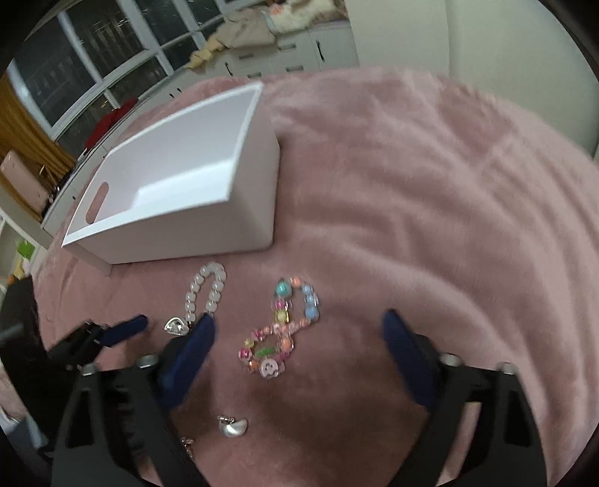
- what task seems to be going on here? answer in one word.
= tidying
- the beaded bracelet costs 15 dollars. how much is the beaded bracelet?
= 15 dollars
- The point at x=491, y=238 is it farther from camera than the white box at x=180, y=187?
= no
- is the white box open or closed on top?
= the white box is open at the top.
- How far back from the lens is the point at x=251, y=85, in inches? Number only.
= 8.4
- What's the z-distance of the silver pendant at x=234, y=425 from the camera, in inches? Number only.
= 5.3
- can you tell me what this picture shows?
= a robot gripper's view of a pink blanket with a white box, a colorful beaded piece, a pearly beaded piece and some small trinkets on it.
